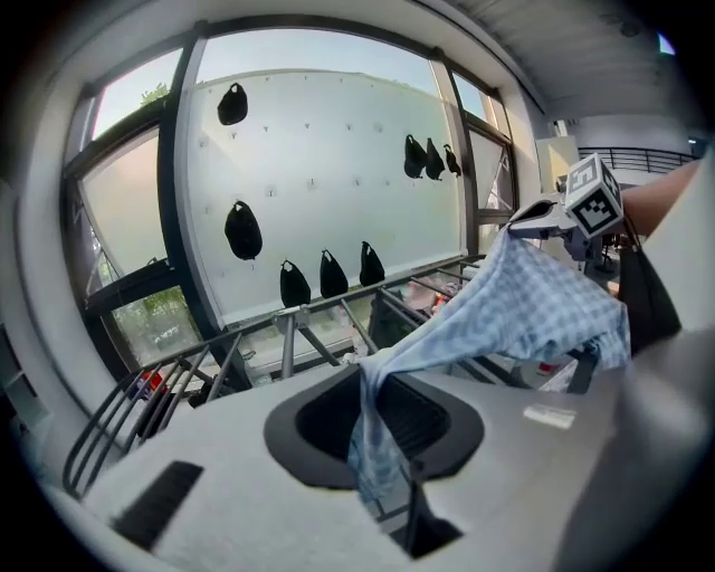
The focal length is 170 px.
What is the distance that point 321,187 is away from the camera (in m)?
0.71

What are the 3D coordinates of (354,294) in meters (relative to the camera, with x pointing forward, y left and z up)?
(0.426, 0.013, -0.030)

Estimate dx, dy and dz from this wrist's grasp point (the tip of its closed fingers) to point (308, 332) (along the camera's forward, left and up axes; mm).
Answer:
(310, 142, -77)

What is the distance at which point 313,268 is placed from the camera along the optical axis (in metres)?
0.79

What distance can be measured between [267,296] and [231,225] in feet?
1.19

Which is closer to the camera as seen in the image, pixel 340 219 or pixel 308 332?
pixel 308 332

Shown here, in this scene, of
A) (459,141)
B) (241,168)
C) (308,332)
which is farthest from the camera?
(459,141)

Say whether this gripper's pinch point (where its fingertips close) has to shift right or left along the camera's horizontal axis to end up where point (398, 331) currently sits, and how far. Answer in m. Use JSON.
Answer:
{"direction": "right", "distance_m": 0.168}

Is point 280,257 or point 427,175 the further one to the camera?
point 427,175

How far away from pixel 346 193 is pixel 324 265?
0.37m

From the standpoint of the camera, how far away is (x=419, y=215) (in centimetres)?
94.8

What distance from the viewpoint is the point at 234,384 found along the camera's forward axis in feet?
1.98

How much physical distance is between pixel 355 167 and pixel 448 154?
70.2 cm

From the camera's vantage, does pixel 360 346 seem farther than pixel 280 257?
Yes

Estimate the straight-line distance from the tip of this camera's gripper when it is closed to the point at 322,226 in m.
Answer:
0.75

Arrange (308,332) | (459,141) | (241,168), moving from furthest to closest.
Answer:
(459,141)
(241,168)
(308,332)

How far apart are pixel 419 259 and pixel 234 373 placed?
1189 mm

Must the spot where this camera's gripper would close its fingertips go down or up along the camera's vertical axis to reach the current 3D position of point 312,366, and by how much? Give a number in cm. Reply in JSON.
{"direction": "down", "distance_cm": 40.8}

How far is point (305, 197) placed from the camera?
697mm

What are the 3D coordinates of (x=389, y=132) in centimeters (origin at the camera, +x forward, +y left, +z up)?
(74.0, -16.3, 83.7)

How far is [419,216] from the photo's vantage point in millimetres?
951

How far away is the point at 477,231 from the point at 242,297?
59.97 inches

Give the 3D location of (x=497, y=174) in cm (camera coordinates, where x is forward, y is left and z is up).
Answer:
(119.9, -135.3, 106.3)

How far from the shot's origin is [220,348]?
602mm

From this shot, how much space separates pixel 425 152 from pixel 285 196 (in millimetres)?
858

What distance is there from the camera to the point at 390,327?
28.07 inches

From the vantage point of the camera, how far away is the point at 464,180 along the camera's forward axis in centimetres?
95.9
